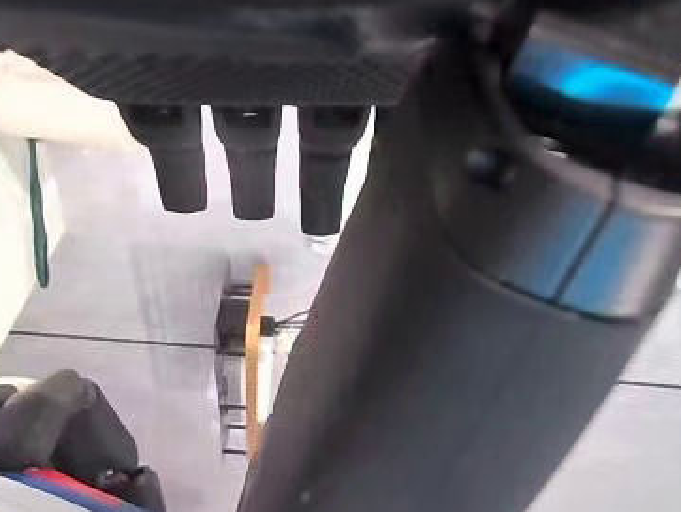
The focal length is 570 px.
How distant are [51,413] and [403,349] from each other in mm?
145

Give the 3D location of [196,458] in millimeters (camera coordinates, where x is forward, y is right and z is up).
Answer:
(820, -213, -298)

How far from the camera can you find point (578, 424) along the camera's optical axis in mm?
68

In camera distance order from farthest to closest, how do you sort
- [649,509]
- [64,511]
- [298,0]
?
[649,509] → [64,511] → [298,0]

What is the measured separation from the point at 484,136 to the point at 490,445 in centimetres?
3.6

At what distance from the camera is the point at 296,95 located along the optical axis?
0.249ft

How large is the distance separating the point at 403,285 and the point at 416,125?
17mm

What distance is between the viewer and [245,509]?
0.097 m

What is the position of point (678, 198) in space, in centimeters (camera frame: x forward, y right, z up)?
(5.4, 3.1, 0.5)

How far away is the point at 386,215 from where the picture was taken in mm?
64

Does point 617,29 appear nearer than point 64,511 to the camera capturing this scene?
Yes

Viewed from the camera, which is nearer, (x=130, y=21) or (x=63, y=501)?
(x=130, y=21)

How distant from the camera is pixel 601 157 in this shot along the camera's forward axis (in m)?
0.055

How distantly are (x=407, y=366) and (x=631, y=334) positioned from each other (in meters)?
0.024

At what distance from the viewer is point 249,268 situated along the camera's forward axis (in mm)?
620

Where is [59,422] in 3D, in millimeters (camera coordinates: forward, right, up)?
(167, -85, -50)

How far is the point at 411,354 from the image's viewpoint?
6.2 centimetres

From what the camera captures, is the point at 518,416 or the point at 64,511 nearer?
the point at 518,416

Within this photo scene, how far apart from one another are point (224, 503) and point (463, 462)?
0.940 m

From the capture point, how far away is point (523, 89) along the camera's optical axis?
5.3 cm

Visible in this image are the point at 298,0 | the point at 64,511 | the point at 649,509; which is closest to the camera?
the point at 298,0

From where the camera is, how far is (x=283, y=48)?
58 mm

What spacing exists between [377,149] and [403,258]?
0.014 meters
